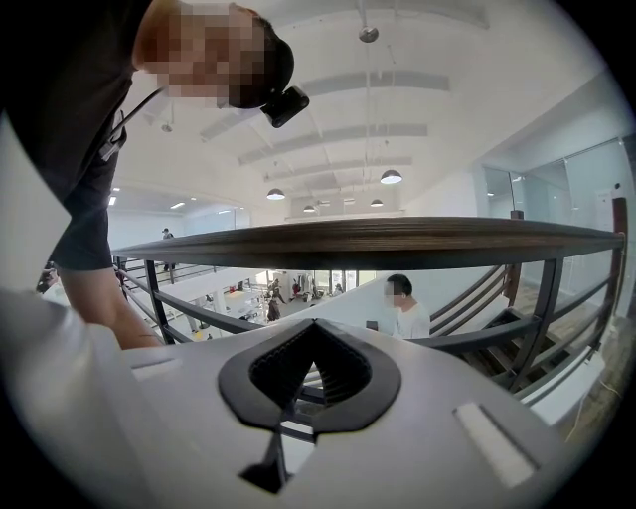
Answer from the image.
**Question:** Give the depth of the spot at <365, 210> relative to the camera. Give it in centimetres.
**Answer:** 543.0

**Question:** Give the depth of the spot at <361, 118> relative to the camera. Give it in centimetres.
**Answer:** 214.9

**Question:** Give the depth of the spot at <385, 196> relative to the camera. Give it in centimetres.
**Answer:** 511.3

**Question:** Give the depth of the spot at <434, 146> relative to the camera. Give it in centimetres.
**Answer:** 208.4

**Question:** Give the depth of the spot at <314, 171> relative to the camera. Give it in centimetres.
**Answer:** 384.0

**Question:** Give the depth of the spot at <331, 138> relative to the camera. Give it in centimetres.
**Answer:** 261.9

